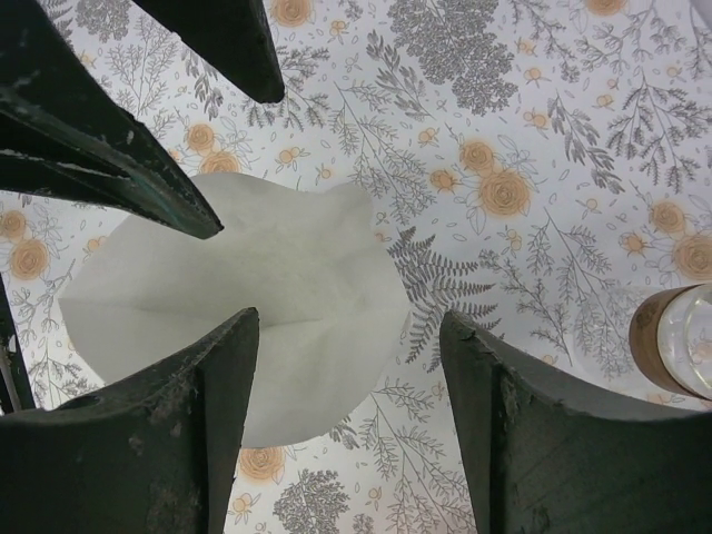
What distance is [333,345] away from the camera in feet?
0.559

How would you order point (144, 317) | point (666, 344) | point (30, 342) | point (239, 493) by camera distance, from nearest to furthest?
1. point (144, 317)
2. point (666, 344)
3. point (239, 493)
4. point (30, 342)

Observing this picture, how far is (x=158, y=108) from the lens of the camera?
1.409ft

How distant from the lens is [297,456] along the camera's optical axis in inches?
14.56

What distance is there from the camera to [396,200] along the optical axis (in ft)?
1.304

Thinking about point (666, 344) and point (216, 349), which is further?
point (666, 344)

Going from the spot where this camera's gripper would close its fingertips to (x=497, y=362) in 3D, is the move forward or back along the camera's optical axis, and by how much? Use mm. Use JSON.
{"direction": "back", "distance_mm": 52}

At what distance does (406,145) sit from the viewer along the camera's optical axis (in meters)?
0.405

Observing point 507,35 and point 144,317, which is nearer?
point 144,317

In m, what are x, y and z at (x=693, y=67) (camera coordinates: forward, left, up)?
(0.396, -0.311, 0.184)

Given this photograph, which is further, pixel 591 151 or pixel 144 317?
pixel 591 151

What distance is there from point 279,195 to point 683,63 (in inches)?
17.18

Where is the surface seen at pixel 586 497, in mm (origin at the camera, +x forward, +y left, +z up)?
(62, -33, -33)

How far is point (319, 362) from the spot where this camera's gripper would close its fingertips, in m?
0.031

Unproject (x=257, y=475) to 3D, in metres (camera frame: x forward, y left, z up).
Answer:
(0.370, 0.082, -0.177)

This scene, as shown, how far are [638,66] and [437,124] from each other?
193mm

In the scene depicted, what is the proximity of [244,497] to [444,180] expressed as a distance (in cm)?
32.7

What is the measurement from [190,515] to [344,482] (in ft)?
1.003

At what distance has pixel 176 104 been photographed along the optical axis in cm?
42.9

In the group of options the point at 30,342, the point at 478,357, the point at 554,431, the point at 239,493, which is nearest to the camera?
the point at 554,431

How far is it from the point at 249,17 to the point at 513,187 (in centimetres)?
31.1

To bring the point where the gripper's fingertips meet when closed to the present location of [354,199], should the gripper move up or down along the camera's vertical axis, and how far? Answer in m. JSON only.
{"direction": "up", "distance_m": 0.042}

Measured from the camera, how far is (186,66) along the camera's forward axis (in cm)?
43.5

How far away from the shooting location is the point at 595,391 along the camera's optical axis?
0.267ft

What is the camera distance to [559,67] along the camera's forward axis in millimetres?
406

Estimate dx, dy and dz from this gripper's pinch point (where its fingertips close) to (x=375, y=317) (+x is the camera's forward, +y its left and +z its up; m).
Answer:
(0.011, -0.010, 0.000)
